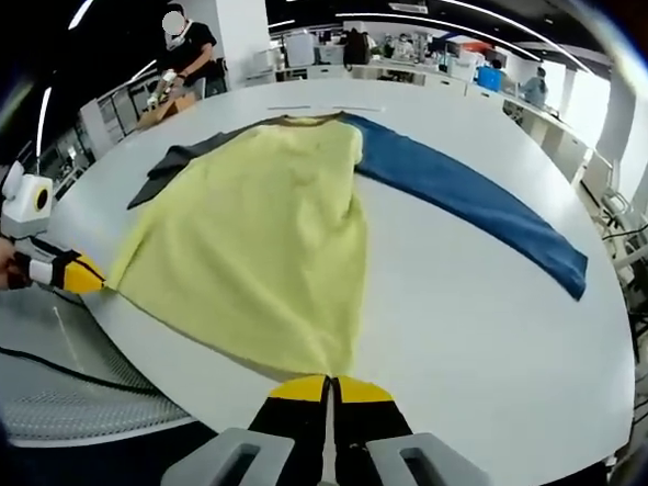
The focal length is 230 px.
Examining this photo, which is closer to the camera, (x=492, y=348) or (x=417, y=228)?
(x=492, y=348)

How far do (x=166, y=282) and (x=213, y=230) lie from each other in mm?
66

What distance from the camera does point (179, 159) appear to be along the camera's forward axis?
34.5 centimetres

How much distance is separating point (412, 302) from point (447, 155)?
0.248 meters

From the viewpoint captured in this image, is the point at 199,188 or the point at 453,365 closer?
the point at 453,365

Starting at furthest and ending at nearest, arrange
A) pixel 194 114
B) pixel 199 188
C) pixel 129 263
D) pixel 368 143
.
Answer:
pixel 194 114, pixel 368 143, pixel 199 188, pixel 129 263

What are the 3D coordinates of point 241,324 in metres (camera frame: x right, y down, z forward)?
(-0.056, 0.054, 0.143)

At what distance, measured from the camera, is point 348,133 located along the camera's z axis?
27.6 cm

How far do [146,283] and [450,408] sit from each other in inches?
10.49

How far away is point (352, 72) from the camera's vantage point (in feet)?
6.352

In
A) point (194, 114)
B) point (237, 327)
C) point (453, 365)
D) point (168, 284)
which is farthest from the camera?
point (194, 114)

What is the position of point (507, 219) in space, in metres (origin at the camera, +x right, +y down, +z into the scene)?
(0.185, -0.029, 0.183)

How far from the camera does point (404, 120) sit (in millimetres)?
389

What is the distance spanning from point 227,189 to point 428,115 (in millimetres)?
436

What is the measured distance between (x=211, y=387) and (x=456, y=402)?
0.508 feet

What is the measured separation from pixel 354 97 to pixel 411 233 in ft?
1.735

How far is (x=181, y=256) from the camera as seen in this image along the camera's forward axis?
190 mm

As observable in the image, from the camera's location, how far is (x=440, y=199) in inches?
8.27

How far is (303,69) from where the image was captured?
6.399 ft

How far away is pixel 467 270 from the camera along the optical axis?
0.151m

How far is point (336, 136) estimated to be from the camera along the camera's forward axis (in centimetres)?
27.8

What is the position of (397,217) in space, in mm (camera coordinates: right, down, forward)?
(62, -22, 192)

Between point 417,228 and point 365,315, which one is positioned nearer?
point 365,315
